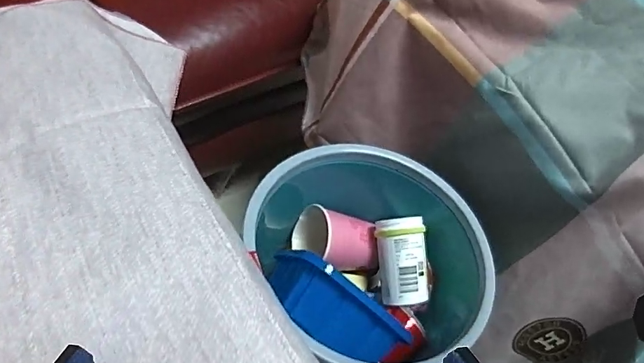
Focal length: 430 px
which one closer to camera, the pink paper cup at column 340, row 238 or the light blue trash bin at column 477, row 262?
It looks like the light blue trash bin is nearer.
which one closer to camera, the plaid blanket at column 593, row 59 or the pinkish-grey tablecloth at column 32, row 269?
It looks like the pinkish-grey tablecloth is nearer.
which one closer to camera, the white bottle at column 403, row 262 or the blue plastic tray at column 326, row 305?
It looks like the blue plastic tray is nearer.
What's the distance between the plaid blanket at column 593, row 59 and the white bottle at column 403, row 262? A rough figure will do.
Around 28cm, point to point.
